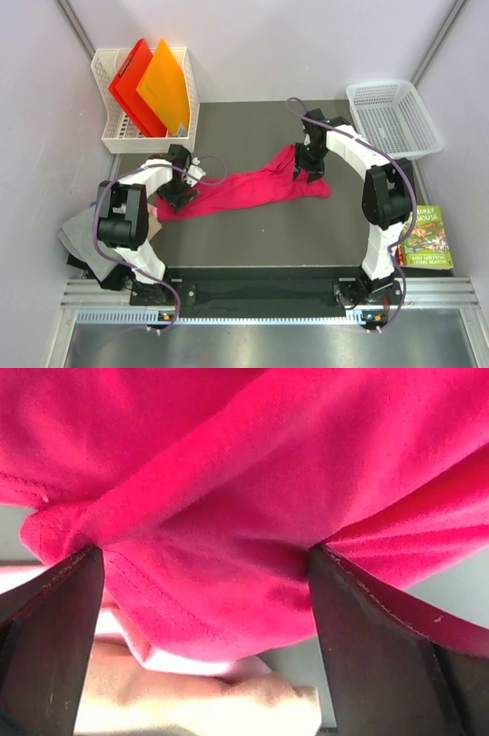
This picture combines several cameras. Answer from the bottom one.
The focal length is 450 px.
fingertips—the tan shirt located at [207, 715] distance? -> Approximately 0.078m.
